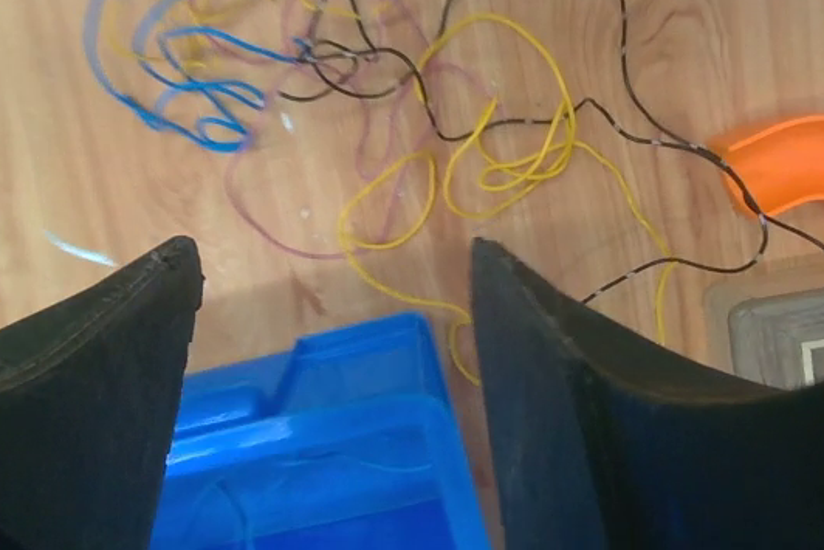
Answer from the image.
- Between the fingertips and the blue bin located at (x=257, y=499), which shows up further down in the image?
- In the image, the blue bin located at (x=257, y=499) appears further down.
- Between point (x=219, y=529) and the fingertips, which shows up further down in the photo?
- Point (x=219, y=529) is further down in the photo.
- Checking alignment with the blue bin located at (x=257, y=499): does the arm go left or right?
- The blue bin located at (x=257, y=499) lies to the gripper's left.
